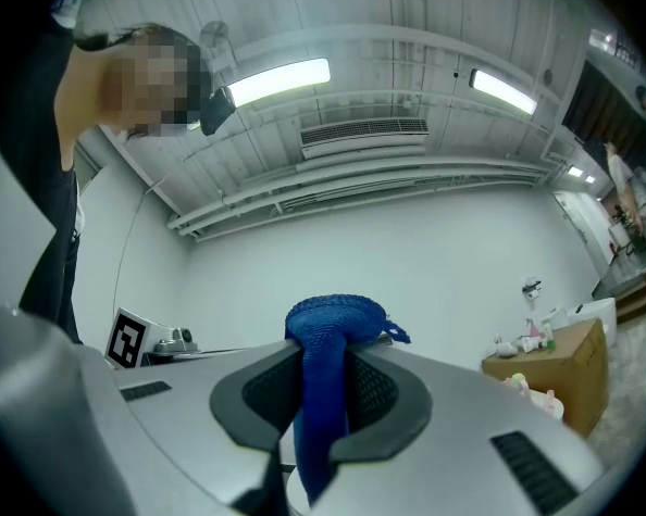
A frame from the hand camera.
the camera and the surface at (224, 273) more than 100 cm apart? yes
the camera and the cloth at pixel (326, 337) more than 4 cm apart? yes
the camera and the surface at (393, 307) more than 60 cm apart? yes
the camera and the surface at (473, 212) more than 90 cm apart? yes
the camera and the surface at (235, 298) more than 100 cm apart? yes
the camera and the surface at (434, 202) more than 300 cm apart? no
